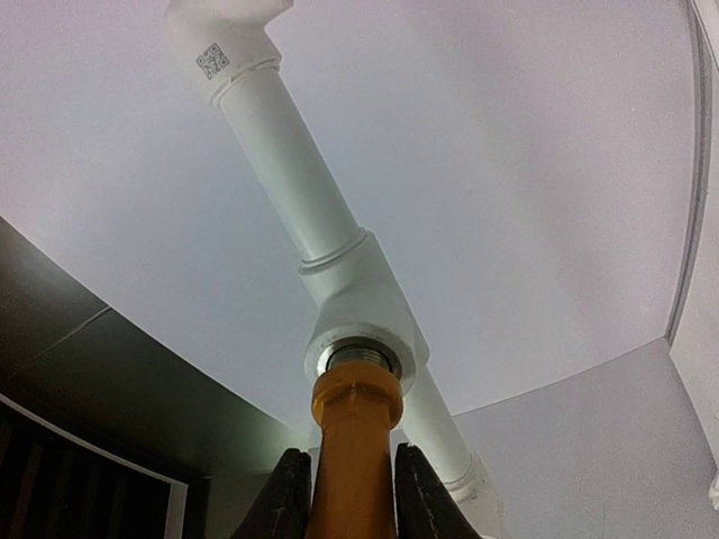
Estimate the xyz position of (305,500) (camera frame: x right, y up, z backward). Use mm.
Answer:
(-11, -52, -77)

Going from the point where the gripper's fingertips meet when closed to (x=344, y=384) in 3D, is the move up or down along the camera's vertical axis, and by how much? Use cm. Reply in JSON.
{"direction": "up", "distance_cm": 2.1}

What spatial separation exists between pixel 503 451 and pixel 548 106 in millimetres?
727

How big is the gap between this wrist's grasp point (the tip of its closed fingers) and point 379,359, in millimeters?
33

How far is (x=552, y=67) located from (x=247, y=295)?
49.9cm

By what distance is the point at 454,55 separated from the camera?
1.060 ft

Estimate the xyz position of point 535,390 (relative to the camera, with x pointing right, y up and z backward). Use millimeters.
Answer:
(434, -283, -817)

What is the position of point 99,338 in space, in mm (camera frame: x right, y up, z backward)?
(-566, -153, -735)

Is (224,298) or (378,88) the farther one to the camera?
(224,298)

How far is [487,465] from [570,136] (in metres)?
0.709

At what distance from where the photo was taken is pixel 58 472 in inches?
42.19

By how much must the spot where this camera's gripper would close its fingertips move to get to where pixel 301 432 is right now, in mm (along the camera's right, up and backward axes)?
(-134, -380, -867)

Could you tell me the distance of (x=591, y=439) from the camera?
669mm

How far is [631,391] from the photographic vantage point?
0.676 metres

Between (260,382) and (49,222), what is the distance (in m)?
0.502

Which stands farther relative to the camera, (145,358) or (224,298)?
(145,358)

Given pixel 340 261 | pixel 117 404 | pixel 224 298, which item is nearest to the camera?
pixel 340 261

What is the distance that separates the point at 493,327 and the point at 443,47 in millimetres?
466

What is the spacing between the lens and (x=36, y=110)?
32.7cm

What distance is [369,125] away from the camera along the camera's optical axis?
37.8 centimetres

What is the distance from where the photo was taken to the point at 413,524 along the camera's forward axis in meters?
0.063

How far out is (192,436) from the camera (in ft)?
3.705

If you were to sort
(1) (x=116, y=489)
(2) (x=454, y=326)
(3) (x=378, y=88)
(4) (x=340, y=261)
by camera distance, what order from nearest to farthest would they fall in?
(4) (x=340, y=261), (3) (x=378, y=88), (2) (x=454, y=326), (1) (x=116, y=489)

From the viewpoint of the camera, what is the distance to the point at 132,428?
112.6 cm

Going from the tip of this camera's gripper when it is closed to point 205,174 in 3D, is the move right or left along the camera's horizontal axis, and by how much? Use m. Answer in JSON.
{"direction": "left", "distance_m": 0.170}

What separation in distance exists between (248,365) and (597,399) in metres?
0.755

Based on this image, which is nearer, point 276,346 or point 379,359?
point 379,359
